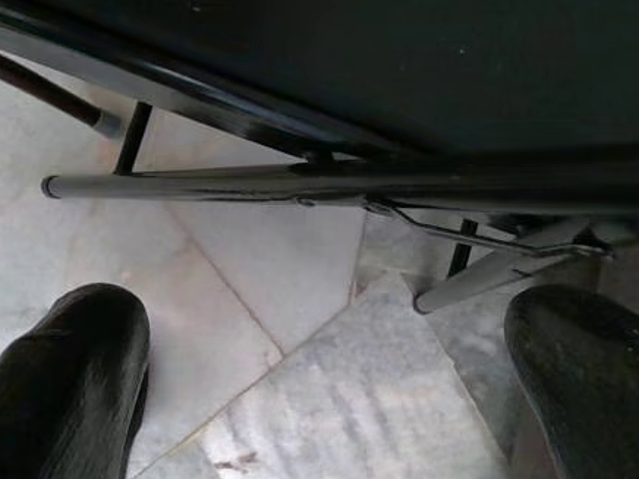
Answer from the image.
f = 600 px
depth to the surface at (299, 365): 64.7 cm
depth to the surface at (399, 47): 29.1 cm
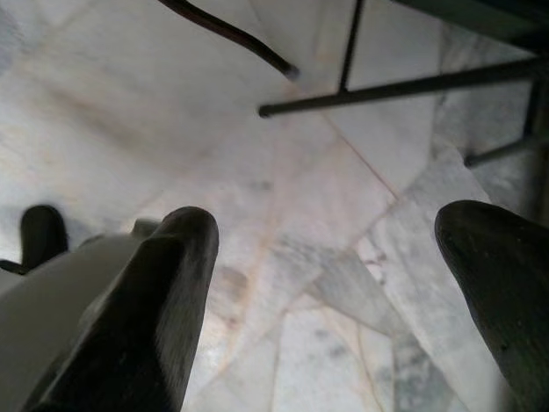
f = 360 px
depth to the surface at (315, 261): 66.7 cm
depth to the surface at (313, 131): 65.9 cm
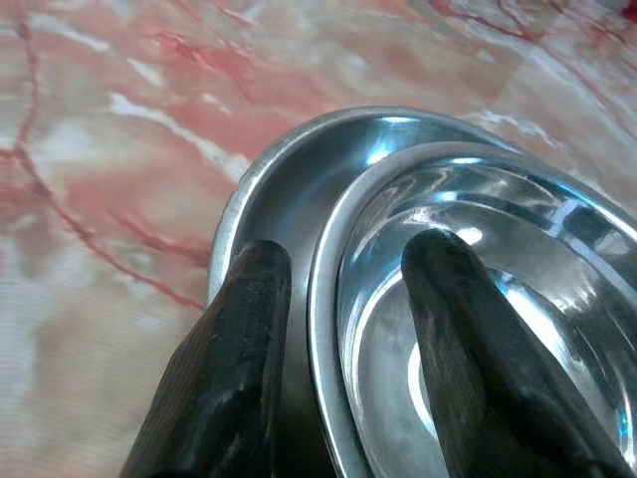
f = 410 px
depth to the surface at (574, 138): 30.8 cm
depth to the surface at (432, 198): 14.6 cm
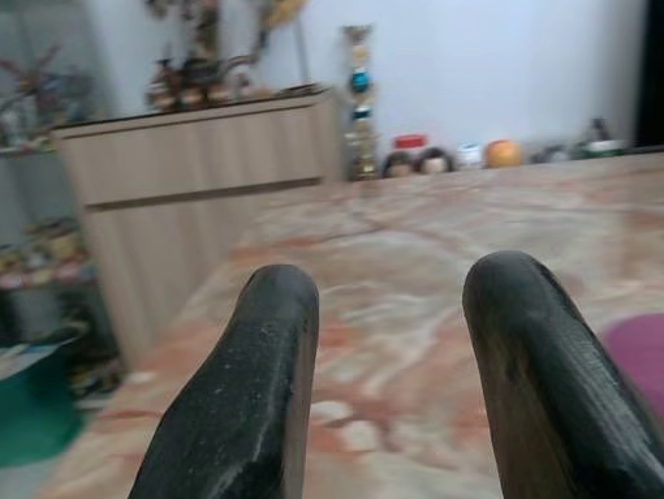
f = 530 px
depth to the surface at (154, 404): 38.4 cm
depth to the surface at (494, 328): 8.7 cm
